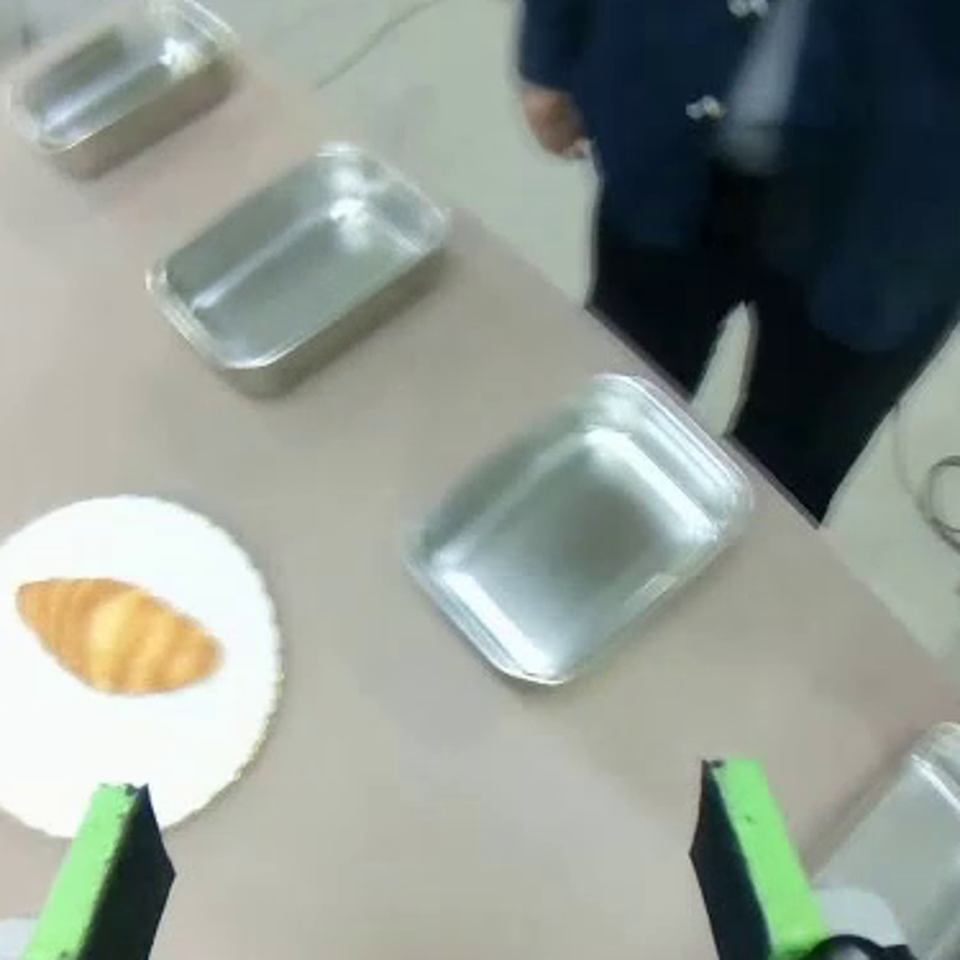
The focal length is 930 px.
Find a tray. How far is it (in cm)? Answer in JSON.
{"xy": [600, 513], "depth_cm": 58.4}
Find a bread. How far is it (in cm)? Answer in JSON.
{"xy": [111, 633], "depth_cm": 53.4}
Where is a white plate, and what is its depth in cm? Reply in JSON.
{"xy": [44, 741], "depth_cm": 55.5}
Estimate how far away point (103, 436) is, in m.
0.627
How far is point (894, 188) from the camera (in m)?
0.515
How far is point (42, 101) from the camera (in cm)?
71.5
